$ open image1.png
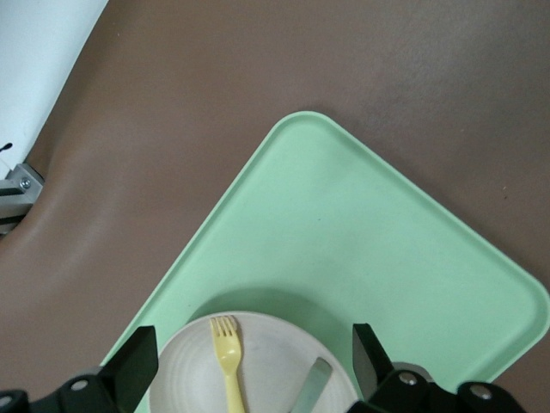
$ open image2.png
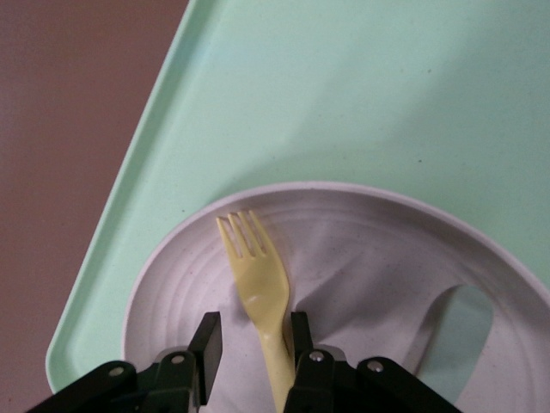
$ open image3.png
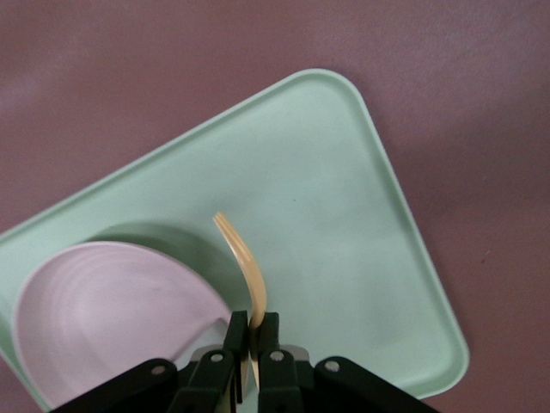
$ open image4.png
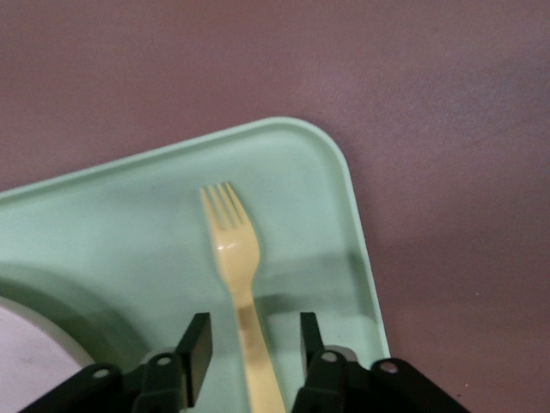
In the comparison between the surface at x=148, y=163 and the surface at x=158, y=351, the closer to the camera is the surface at x=158, y=351.
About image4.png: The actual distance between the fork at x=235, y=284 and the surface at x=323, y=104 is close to 0.101 m.
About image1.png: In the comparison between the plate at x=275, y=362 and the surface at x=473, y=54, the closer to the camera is the surface at x=473, y=54.
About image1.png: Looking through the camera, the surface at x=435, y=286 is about 0.272 m away.
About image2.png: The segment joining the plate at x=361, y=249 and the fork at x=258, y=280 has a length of 0.048 m.
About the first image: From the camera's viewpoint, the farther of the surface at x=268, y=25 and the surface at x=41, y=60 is the surface at x=41, y=60.
